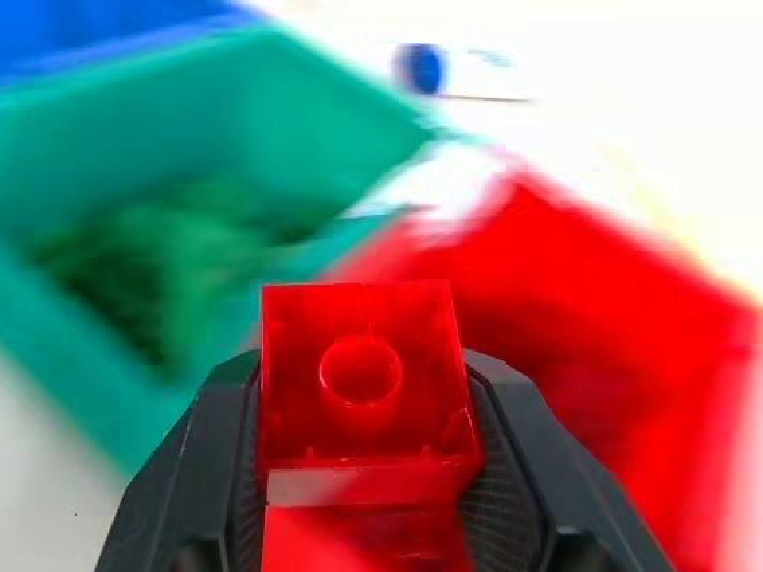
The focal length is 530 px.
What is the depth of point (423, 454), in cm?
7.3
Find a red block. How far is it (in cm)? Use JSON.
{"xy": [370, 390], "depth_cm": 8.4}
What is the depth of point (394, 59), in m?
0.449
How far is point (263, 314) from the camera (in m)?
0.086
